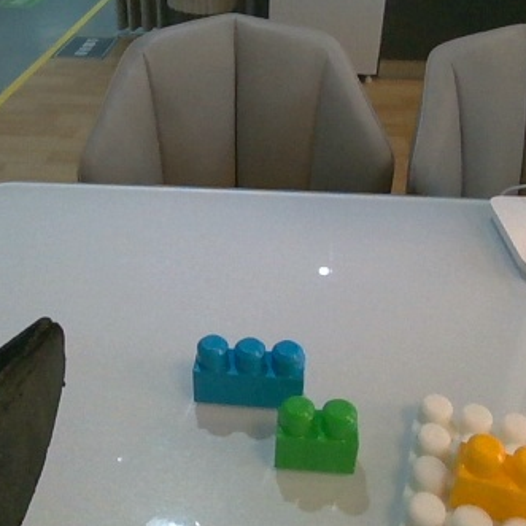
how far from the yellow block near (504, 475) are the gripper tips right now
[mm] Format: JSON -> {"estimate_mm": 415}
